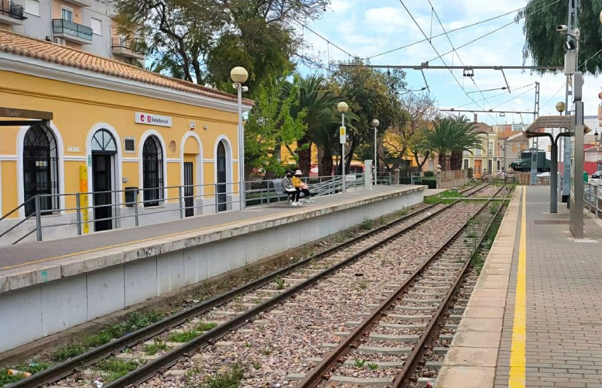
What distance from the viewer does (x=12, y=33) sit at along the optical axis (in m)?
16.2

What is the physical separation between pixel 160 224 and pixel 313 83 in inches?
985

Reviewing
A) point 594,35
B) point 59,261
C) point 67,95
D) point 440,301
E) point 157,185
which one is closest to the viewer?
point 59,261

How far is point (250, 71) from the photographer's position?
29250 millimetres

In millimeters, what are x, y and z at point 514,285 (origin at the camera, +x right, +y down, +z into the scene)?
(3107, 1337, 8922)

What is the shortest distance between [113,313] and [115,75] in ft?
30.0

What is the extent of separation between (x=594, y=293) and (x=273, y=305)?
4.82 m

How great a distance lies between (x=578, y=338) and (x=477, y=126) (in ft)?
209

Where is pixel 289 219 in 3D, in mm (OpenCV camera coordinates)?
(-293, 661, 15641)

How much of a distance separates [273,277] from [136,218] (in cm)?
343

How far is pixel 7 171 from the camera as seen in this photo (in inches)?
525

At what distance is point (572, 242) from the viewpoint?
13.7 meters

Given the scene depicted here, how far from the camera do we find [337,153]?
48.6 meters

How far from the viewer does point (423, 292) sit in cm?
1113

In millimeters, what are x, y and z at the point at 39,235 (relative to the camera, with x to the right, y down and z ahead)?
(-4664, 745, 10922)

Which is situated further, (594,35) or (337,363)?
(594,35)

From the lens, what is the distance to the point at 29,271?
7422mm

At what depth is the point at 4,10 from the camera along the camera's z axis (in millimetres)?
38031

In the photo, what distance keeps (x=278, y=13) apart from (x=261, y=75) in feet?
11.5

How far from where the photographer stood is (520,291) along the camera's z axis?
857 centimetres

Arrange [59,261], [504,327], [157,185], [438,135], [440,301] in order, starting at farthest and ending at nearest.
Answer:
[438,135] → [157,185] → [440,301] → [59,261] → [504,327]

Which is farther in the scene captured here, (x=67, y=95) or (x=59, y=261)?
(x=67, y=95)

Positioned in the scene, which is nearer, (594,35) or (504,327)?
(504,327)
